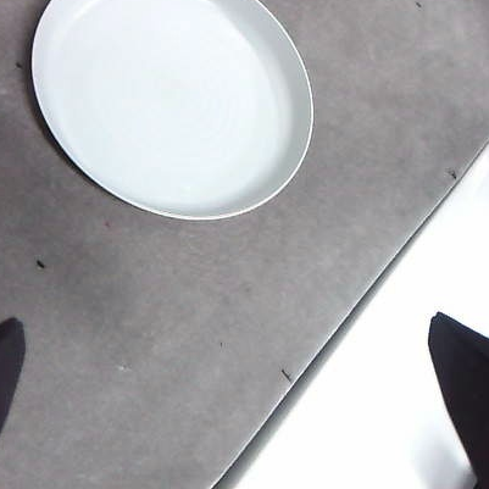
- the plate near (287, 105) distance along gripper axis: 11.4 in.
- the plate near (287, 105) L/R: Right.
